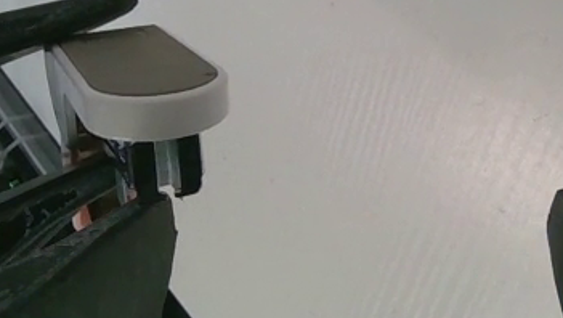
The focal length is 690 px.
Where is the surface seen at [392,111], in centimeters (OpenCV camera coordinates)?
(4.2, -1.8, 25.4)

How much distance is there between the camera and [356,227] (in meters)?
0.286

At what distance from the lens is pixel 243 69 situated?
32.2 centimetres

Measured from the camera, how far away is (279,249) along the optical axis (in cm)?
33.4

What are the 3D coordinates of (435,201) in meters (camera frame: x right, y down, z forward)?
(0.057, 0.015, 0.249)

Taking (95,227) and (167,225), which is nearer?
(95,227)

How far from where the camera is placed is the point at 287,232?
32.6cm

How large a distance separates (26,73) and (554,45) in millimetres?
441

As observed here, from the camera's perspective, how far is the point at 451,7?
8.72 inches

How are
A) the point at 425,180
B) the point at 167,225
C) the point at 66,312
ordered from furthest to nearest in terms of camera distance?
the point at 425,180
the point at 167,225
the point at 66,312

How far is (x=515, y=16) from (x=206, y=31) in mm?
173

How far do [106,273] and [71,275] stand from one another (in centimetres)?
1.2

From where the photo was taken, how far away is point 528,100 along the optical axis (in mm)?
207

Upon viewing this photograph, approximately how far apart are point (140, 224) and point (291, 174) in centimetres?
18.6

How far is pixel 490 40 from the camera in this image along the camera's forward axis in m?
0.213

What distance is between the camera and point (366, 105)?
26.4 centimetres

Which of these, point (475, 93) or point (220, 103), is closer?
point (220, 103)

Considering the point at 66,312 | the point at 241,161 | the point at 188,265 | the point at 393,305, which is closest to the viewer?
the point at 66,312

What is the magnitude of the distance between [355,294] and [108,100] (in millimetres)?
195

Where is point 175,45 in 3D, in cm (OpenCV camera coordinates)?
(-2.2, -2.4, 15.0)

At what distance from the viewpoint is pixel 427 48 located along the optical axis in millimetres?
234

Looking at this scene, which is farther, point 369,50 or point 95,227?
point 369,50
